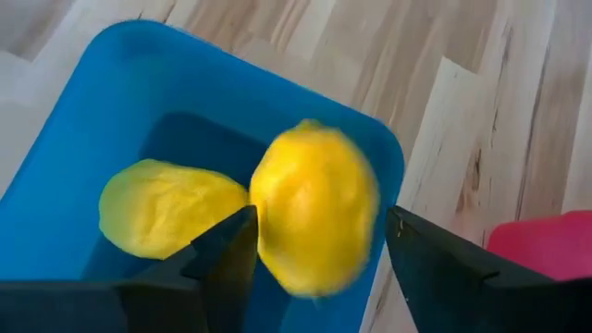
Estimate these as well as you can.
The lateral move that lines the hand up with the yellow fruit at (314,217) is four millimetres left.
